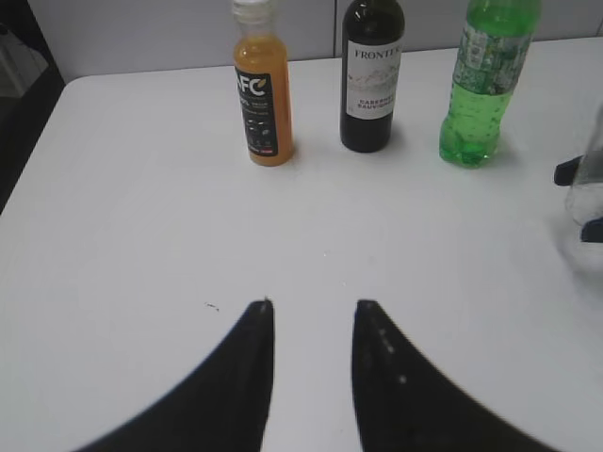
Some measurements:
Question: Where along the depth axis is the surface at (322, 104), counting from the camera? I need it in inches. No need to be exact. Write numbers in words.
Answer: twenty-four inches

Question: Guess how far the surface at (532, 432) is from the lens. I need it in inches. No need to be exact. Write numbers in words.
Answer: thirteen inches

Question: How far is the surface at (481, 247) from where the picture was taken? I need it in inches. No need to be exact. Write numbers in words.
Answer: eighteen inches

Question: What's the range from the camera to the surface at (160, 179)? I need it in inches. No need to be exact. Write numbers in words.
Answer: twenty inches

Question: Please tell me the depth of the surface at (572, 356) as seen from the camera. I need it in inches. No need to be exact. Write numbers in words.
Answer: fifteen inches

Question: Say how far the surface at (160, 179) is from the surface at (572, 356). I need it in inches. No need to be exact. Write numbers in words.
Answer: seventeen inches

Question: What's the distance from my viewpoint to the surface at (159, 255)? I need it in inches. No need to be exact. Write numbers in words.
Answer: seventeen inches

